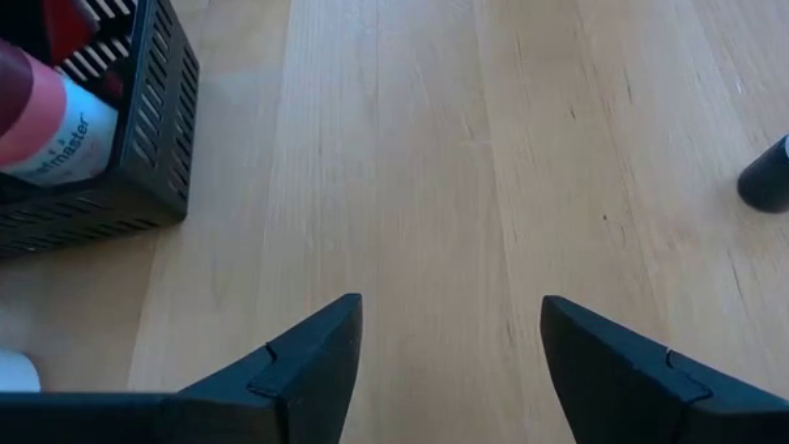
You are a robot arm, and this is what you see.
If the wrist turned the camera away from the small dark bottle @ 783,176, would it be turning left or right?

left

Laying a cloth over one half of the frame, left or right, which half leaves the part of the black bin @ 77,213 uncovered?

right

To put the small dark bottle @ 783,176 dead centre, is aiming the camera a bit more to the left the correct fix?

no

